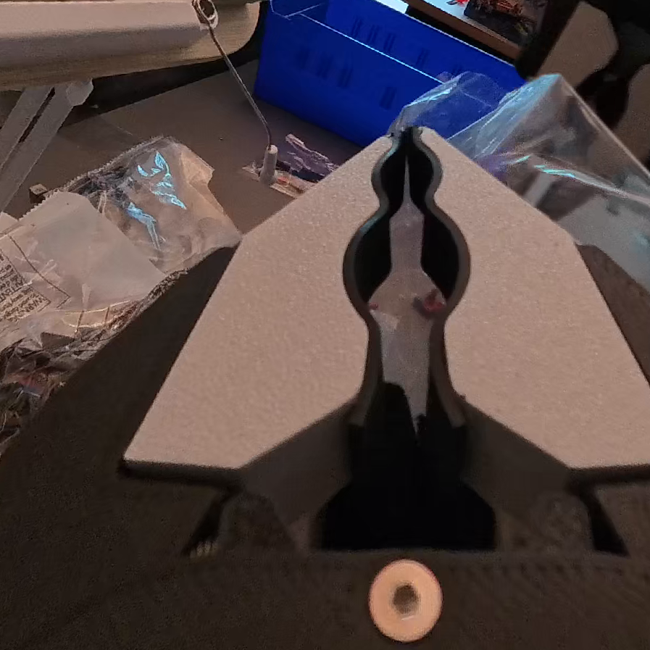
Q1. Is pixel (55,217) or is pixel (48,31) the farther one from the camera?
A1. pixel (55,217)

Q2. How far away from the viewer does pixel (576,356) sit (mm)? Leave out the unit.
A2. 75

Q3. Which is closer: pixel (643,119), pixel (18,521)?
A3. pixel (18,521)

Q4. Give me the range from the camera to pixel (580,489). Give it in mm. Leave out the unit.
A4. 64

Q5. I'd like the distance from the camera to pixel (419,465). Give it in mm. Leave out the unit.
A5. 302

